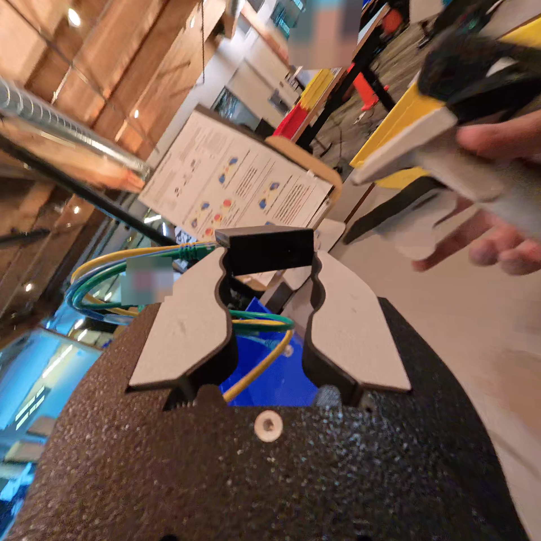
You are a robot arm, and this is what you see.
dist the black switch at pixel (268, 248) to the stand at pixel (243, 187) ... 48.0 cm
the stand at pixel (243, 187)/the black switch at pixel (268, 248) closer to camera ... the black switch
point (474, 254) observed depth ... 17.3 cm
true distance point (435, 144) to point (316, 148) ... 450.2 cm
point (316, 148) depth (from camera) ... 404.0 cm
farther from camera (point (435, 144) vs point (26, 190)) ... point (26, 190)
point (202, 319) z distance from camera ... 8.0 cm
